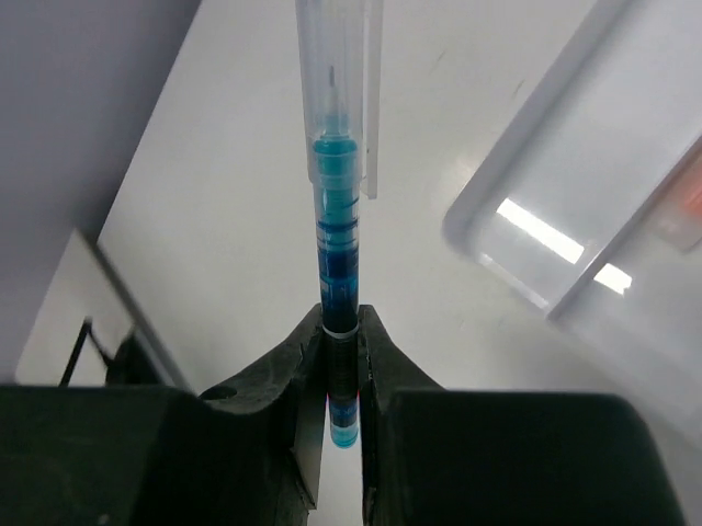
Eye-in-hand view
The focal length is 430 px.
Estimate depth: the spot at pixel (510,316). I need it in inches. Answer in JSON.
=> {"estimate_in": 10.6}
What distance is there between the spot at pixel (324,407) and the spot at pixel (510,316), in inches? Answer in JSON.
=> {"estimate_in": 7.0}
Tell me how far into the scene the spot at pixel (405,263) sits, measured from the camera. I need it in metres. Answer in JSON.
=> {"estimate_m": 0.311}
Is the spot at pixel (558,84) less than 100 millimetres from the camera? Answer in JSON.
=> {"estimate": false}
